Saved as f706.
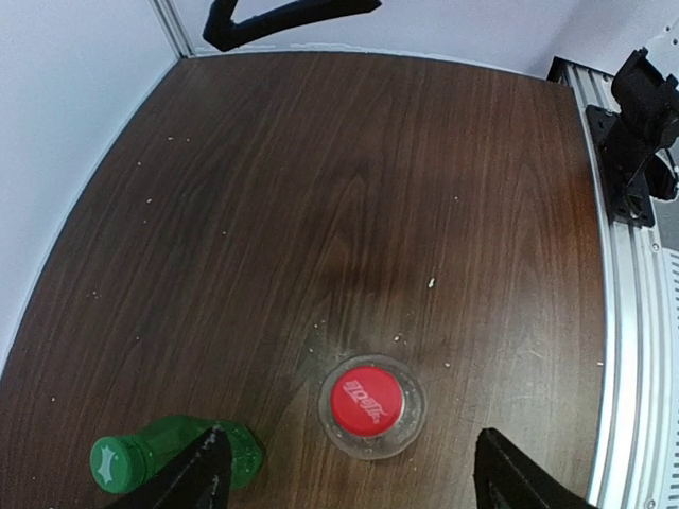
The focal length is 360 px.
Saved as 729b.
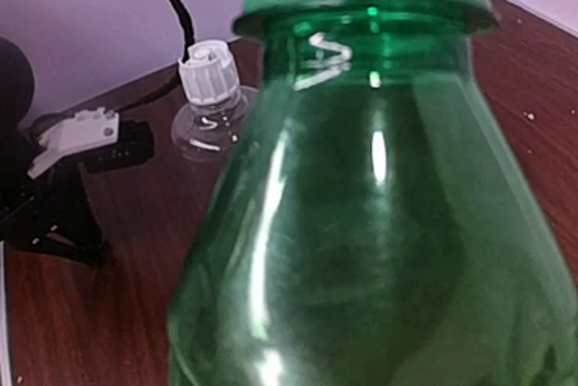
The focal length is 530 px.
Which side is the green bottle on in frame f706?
Left
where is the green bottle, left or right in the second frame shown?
Right
